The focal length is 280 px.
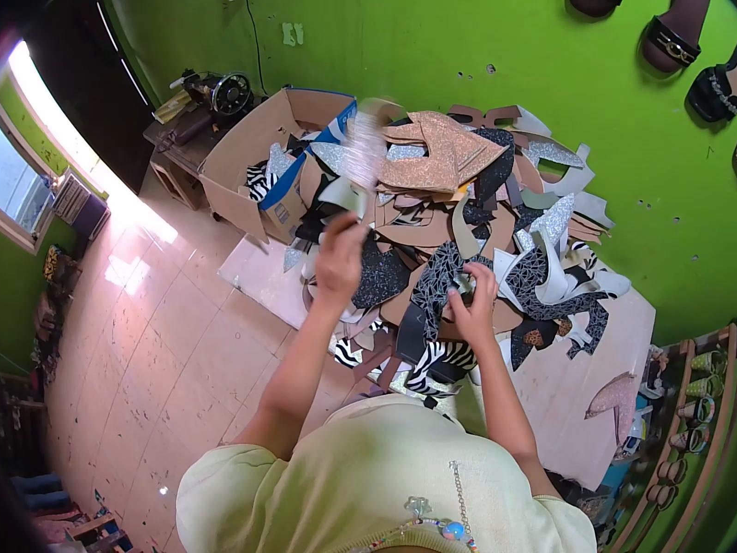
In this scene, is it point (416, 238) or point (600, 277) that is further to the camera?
point (600, 277)

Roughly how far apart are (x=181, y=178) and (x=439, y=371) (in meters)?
1.591

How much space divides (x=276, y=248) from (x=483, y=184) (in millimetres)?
488

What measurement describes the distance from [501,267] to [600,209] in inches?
12.87

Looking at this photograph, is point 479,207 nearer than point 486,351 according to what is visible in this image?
No

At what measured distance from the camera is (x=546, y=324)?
551mm

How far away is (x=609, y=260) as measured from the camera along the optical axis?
606mm

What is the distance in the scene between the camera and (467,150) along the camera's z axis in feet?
1.639

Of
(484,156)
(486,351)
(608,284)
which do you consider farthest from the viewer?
(608,284)

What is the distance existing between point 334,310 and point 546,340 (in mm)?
511

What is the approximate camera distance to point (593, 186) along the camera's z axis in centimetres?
47.8

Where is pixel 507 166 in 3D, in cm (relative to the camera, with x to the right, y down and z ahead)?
(28.7, -23.1, 51.2)

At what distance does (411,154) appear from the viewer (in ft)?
1.844

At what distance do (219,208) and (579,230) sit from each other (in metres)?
0.812

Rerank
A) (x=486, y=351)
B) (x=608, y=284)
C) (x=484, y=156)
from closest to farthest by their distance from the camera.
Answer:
1. (x=486, y=351)
2. (x=484, y=156)
3. (x=608, y=284)

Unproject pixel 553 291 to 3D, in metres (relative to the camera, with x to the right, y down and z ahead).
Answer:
(0.368, 0.030, 0.481)

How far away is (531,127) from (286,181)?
0.533m

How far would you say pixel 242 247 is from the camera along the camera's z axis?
2.165 feet

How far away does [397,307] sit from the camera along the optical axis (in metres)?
0.537

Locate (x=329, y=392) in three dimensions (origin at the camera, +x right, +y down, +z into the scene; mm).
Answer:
(-190, 549, 1268)

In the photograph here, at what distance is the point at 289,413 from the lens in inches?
13.52

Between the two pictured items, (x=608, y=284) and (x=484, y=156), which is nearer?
(x=484, y=156)

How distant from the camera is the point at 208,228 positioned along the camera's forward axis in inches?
58.50
